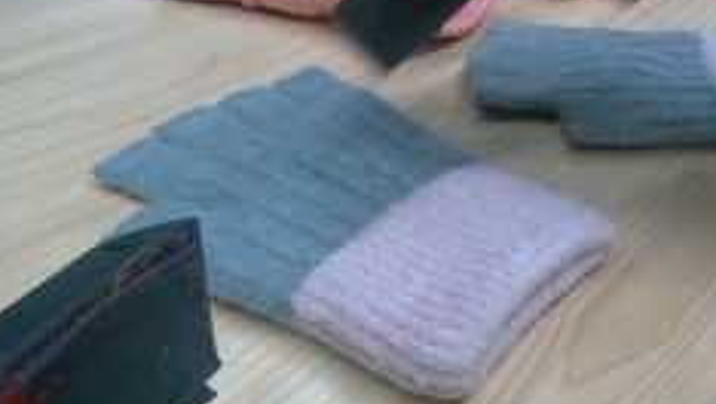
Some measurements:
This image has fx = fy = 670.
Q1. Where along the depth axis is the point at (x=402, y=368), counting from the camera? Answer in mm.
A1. 153

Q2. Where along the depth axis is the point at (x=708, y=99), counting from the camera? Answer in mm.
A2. 243

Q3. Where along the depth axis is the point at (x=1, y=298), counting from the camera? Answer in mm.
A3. 196

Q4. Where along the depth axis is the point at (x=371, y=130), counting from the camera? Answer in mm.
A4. 236

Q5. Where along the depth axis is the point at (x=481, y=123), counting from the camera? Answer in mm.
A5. 259

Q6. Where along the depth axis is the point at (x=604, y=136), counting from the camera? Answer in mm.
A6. 236

